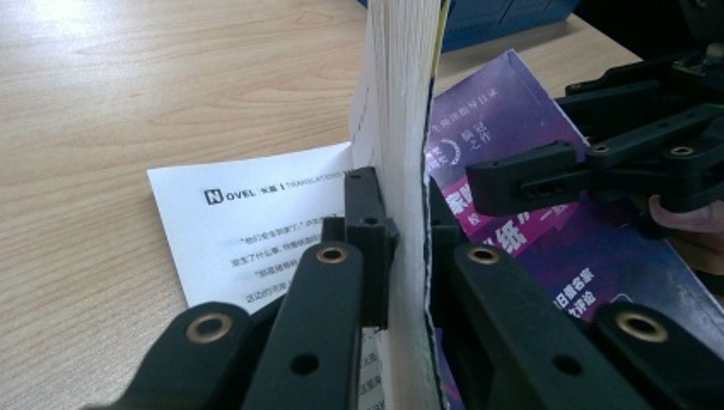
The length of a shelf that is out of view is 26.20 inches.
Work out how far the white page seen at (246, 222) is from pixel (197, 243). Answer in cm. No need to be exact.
2 centimetres.
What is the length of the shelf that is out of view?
The shelf is 26.20 inches long.
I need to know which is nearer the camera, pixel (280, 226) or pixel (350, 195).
Pixel (350, 195).
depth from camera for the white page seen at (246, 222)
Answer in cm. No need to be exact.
14 centimetres.
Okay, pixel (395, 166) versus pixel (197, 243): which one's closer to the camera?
Pixel (395, 166).
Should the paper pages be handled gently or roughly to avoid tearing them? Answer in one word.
Gently
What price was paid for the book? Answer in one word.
Unknown
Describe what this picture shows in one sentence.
Black gripper jaws hold the upright pages of an open book on a light wooden table, with a white printed page on the left and a purple cover on the right, where a second black gripper reaches in.
